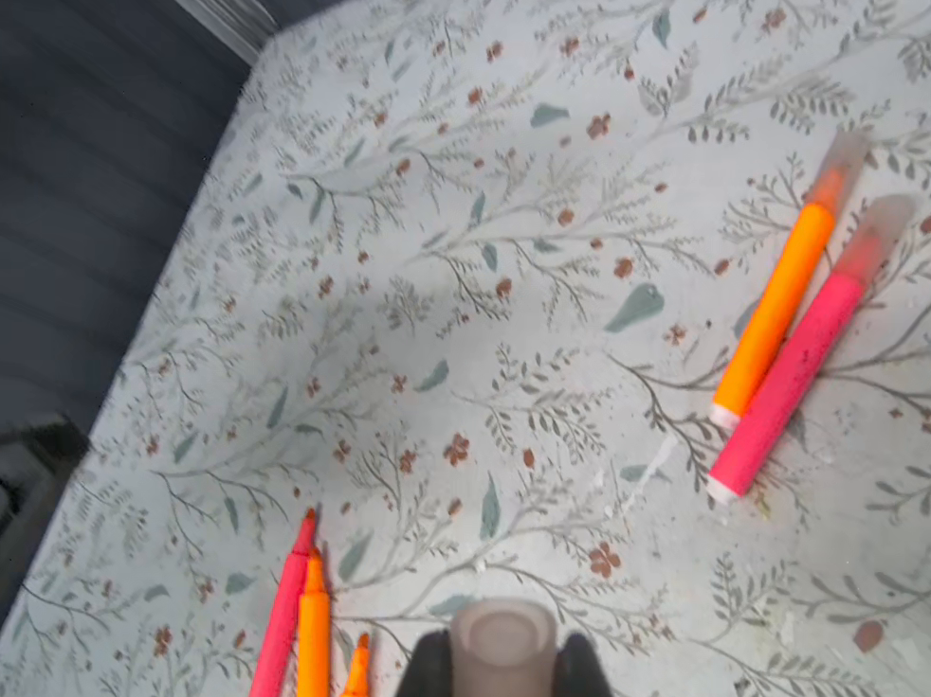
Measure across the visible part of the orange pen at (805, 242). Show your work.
True size ≈ 13.5 cm
Opposite edges: (722, 425), (854, 137)
Apparent size = √((854 - 722)² + (425 - 137)²) = 317 px
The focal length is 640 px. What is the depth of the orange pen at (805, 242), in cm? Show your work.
Distance = focal length × true size / apparent size = 640 × 13.5 / 317 = 27.3 cm
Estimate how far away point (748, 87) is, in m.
0.34
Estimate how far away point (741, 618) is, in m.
0.24
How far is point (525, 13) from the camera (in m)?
0.48
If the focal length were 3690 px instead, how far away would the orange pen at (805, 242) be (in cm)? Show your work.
Distance = focal length × true size / apparent size = 3690 × 13.5 / 317 = 157.1 cm
